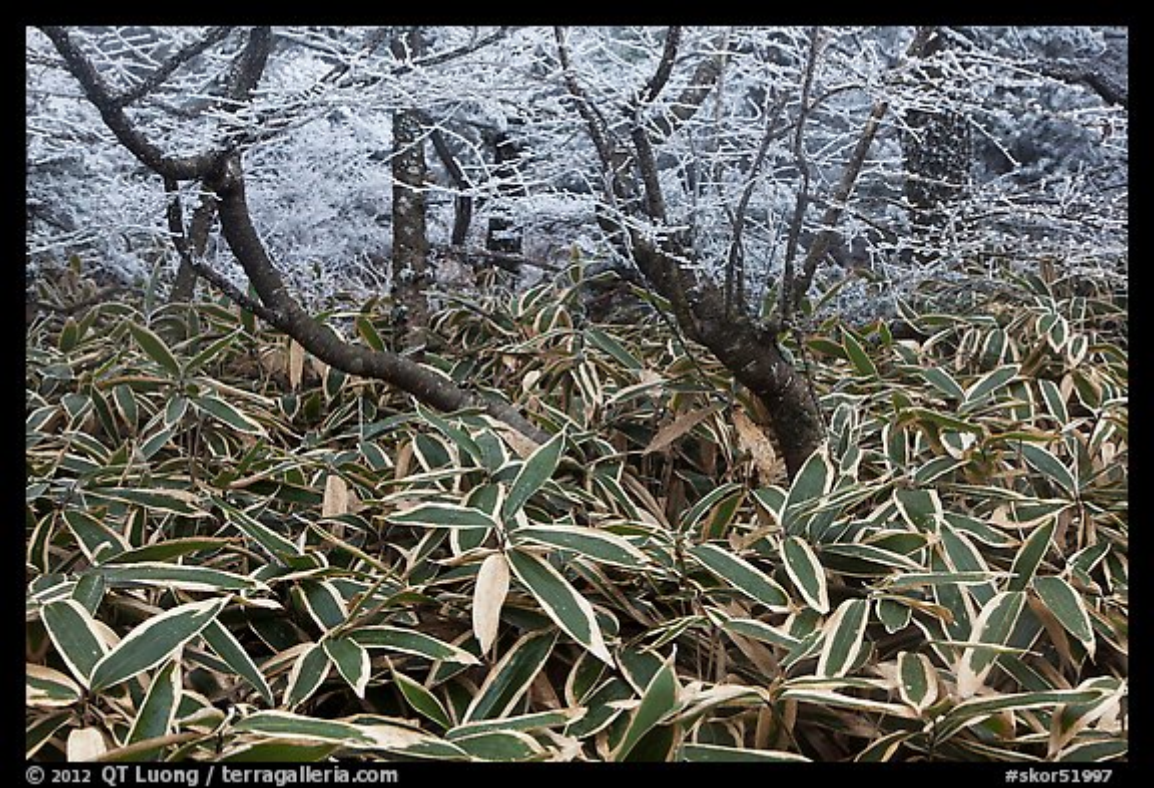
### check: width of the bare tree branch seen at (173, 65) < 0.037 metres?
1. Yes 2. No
1

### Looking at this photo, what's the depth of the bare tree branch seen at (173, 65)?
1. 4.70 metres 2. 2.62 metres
2

